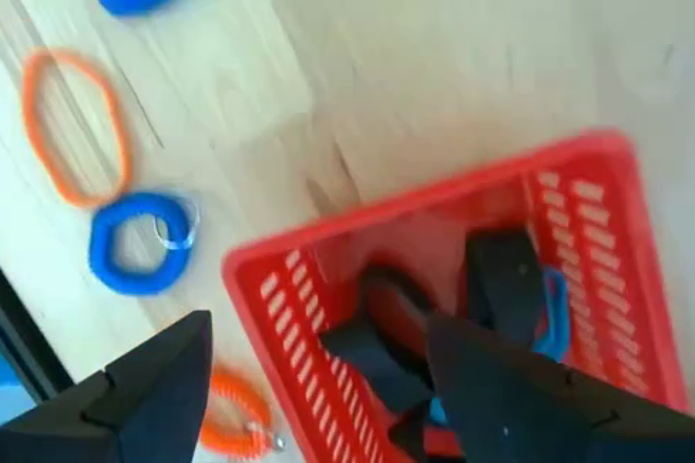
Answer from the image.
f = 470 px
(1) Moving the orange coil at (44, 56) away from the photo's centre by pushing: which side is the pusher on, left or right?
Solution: right
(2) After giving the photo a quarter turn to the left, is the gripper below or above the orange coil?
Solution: above
